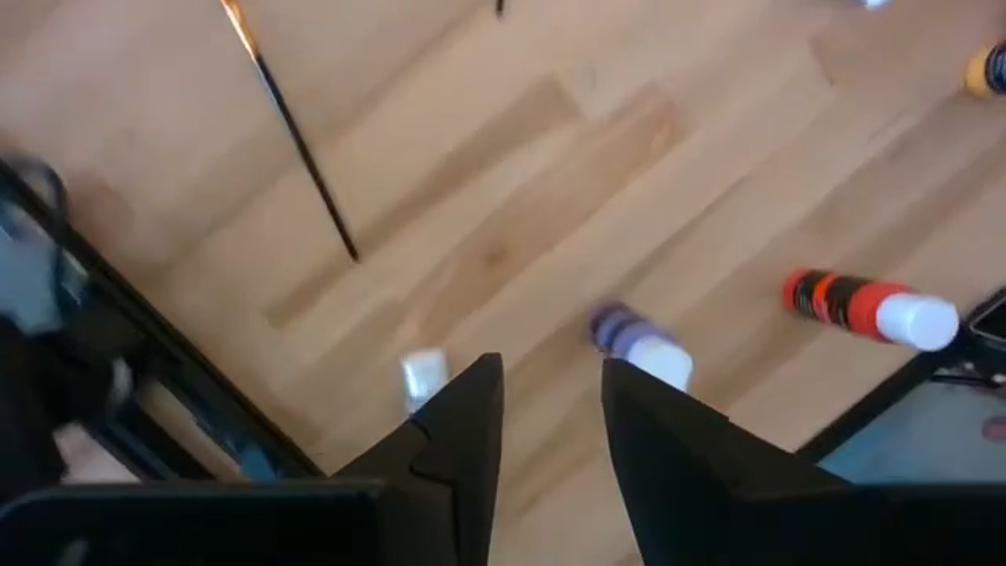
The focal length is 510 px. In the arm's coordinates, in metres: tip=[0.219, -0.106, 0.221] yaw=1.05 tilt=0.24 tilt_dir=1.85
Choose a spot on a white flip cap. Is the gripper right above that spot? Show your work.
White flip cap: pixel (917, 316)
Where the gripper would land: (465, 258)
Gap right in the image ≈ 0.217 m
Gap up in the image ≈ -0.021 m
Image right, in the arm's axes = (cos(yaw), sin(yaw)) = (cos(1.05), sin(1.05)) = (0.498, 0.867)
Image up, in the arm's axes = (-sin(yaw), cos(yaw)) = (-0.867, 0.498)
Move = gap right · image right + gap up · image up = 0.217 · (0.498, 0.867) + (-0.021) · (-0.867, 0.498) = (0.126, 0.178) m
Target = tip + move = (0.219, -0.106) + (0.126, 0.178) = (0.345, 0.072) m
Distance to move = √(0.126² + 0.178²) = 0.218 m
Lined up (within 0.02 m)? 0.218 ≥ 0.02, so no
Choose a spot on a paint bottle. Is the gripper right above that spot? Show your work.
Paint bottle: pixel (877, 308)
Where the gripper would land: (465, 258)
Gap right in the image ≈ 0.213 m
Gap up in the image ≈ -0.021 m
Image right, in the arm's axes = (cos(yaw), sin(yaw)) = (cos(1.05), sin(1.05)) = (0.498, 0.867)
Image up, in the arm's axes = (-sin(yaw), cos(yaw)) = (-0.867, 0.498)
Move = gap right · image right + gap up · image up = 0.213 · (0.498, 0.867) + (-0.021) · (-0.867, 0.498) = (0.124, 0.174) m
Target = tip + move = (0.219, -0.106) + (0.124, 0.174) = (0.343, 0.068) m
Distance to move = √(0.124² + 0.174²) = 0.214 m
Lined up (within 0.02 m)? 0.214 ≥ 0.02, so no
